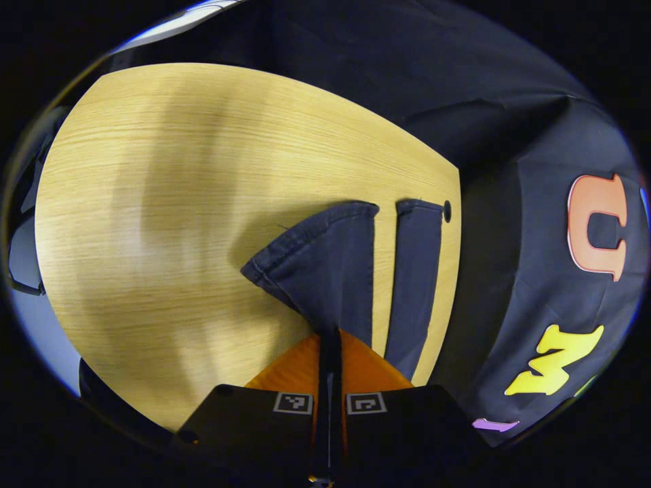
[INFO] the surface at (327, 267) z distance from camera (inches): 8
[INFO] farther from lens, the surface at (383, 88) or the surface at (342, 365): surface at (383, 88)
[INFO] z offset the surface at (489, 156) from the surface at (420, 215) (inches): 6
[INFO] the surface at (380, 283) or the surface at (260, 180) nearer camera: surface at (260, 180)
